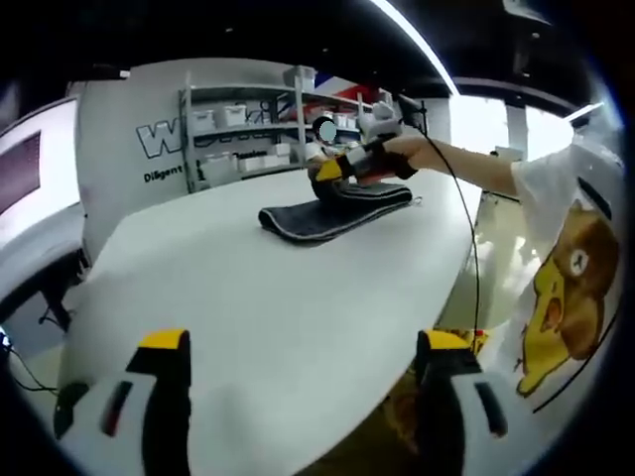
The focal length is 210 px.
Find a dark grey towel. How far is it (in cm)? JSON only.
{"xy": [347, 205], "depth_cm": 43.7}
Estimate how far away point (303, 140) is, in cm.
261.5
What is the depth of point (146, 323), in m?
0.172
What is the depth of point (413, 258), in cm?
27.7
